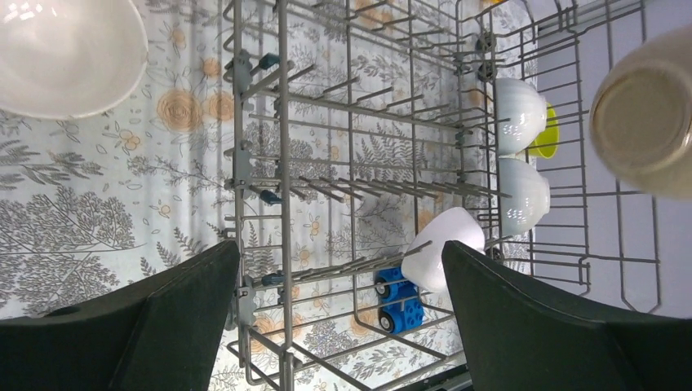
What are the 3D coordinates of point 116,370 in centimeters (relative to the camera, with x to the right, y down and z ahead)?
(-4.6, 3.4, 6.9)

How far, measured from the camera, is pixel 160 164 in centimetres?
31.6

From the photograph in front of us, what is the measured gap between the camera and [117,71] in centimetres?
26.8

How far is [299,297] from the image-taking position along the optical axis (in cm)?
40.1

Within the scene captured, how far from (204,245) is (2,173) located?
15.5 centimetres

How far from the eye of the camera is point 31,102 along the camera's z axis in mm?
260

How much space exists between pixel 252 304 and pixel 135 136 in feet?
0.586

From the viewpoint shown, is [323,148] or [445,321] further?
[445,321]

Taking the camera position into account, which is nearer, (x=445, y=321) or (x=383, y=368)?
(x=383, y=368)

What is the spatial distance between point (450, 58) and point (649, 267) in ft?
1.814

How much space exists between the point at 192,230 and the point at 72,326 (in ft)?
0.959

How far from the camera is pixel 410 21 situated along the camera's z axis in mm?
508

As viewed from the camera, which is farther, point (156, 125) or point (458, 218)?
point (458, 218)

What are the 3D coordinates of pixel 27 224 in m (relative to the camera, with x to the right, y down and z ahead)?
(-0.240, 0.019, 0.260)

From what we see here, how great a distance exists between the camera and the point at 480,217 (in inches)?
24.53

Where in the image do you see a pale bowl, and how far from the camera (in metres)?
(65,49), 0.274 metres

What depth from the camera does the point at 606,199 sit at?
718mm

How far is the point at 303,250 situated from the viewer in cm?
40.5
